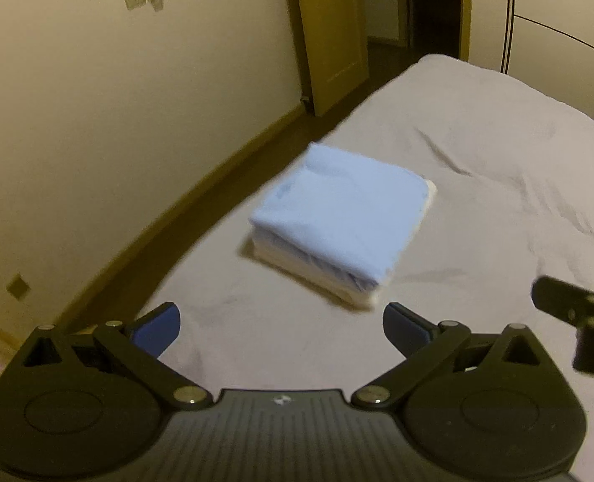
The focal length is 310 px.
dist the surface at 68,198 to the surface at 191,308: 940 millimetres
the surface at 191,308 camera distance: 469 millimetres
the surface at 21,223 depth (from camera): 838 millimetres
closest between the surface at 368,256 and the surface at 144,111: the surface at 368,256
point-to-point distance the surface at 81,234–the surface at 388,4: 3051 millimetres
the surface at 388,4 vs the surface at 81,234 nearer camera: the surface at 81,234
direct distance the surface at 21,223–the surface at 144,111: 683 millimetres
